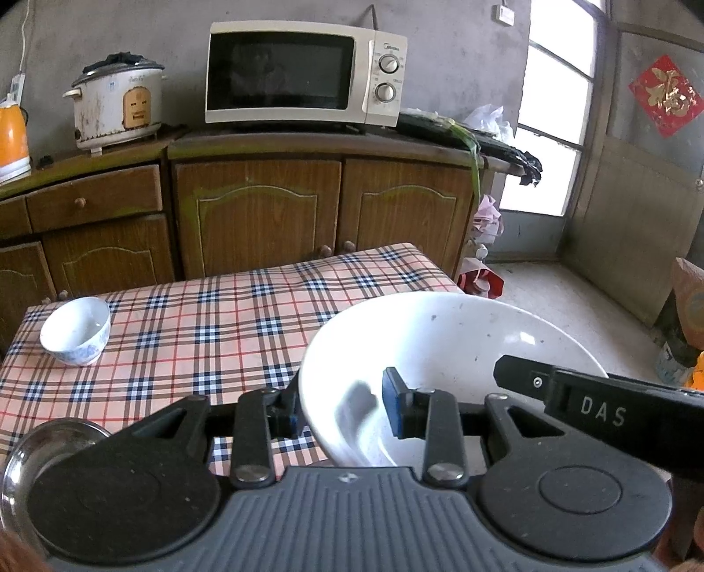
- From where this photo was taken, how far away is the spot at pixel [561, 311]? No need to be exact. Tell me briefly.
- 148 centimetres or so.
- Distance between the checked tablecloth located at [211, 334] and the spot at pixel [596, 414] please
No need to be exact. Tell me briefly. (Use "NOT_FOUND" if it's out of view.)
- Straight line: 50 centimetres.
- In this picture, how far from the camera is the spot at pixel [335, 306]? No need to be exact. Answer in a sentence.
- The camera is 58 centimetres from the spot at pixel [335, 306].
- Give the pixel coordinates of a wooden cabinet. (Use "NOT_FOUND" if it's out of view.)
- [260, 211]
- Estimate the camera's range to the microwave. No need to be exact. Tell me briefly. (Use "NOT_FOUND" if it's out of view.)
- Depth: 61 centimetres.
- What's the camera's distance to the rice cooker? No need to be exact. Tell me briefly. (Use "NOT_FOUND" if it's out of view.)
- Around 55 centimetres.
